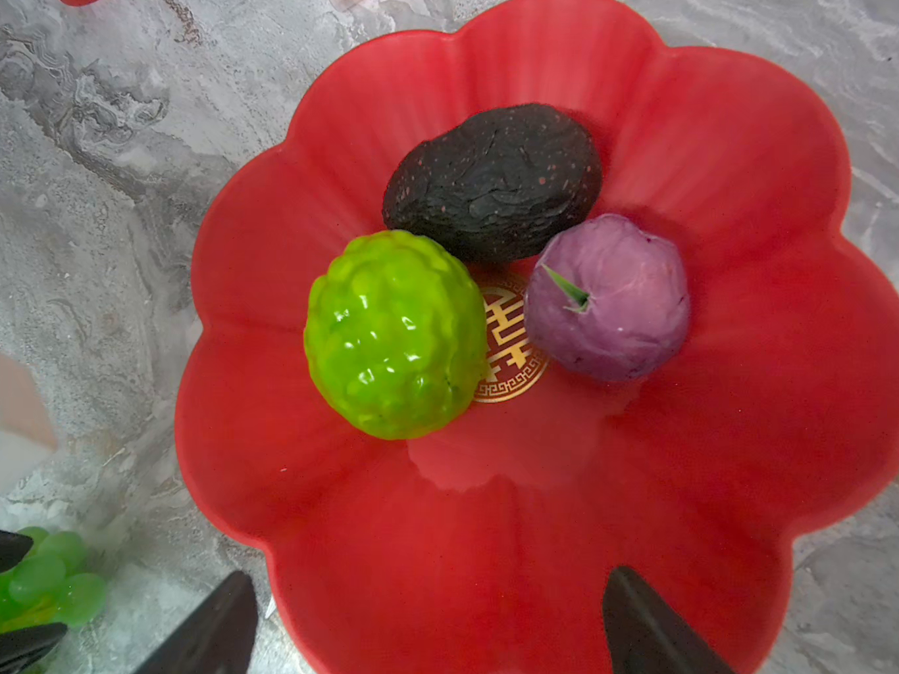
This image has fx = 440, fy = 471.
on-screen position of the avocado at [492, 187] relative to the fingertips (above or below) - above
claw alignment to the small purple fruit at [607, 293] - right: 2.2 in; up: 1.4 in
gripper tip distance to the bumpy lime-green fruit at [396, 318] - 3.1 in
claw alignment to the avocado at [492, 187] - right: 0.9 in; up: 2.5 in
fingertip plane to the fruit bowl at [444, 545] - 2.3 in
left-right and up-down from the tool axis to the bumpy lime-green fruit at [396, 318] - left: 0.5 in; up: 1.2 in
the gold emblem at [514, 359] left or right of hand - right
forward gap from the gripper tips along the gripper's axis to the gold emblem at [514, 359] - 4.6 in
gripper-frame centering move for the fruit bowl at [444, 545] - right: 0.2 in; down: 2.1 in
